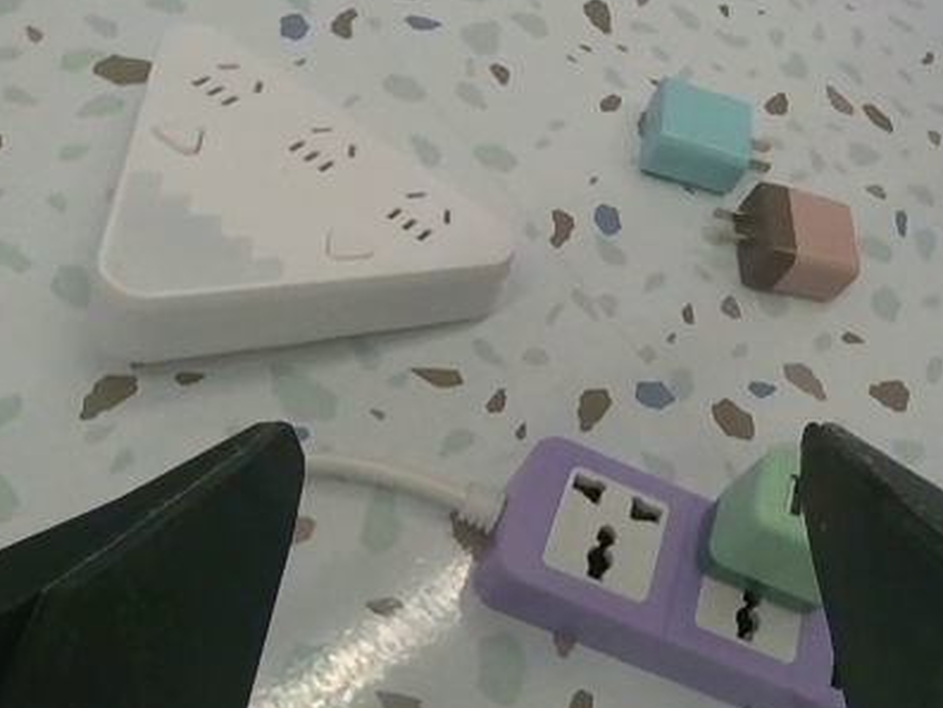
Question: In this wrist camera shot, should the glossy purple power strip near column 656, row 635 be moved to the right or to the left to line up with the gripper?
Answer: left

Question: Horizontal direction for moving the glossy purple power strip near column 656, row 635 to the white power strip near column 267, row 225? (left/right)
Answer: left

Question: Image-space vertical direction of the white power strip near column 267, row 225 relative to the glossy purple power strip near column 656, row 635: up or down?
Answer: up

